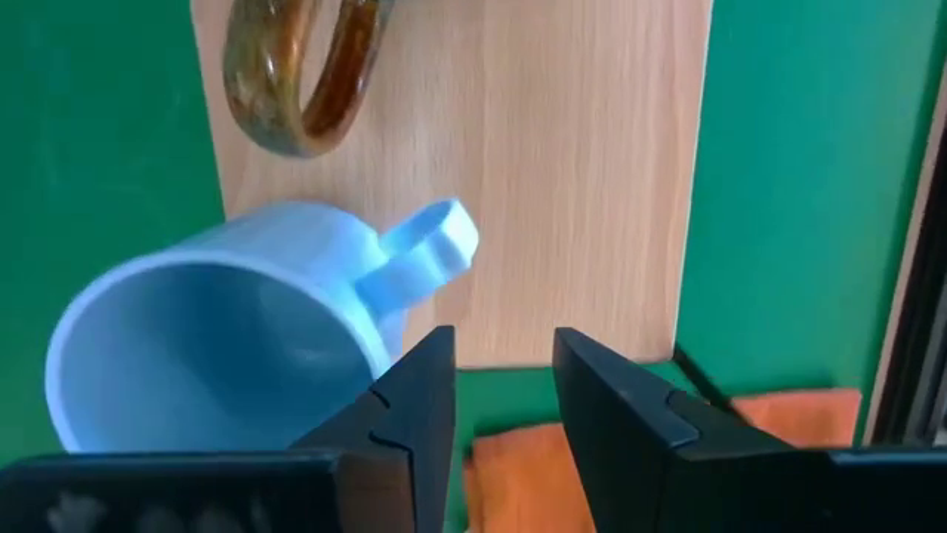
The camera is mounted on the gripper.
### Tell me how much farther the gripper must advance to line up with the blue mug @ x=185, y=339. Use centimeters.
Looks like 4.0 centimeters.

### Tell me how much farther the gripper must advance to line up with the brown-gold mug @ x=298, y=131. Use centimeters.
Looks like 1.2 centimeters.

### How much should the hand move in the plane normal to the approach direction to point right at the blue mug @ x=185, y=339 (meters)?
Go 0.103 meters left and 0.020 meters down.

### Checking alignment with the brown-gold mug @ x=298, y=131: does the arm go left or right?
Left for the brown-gold mug @ x=298, y=131.

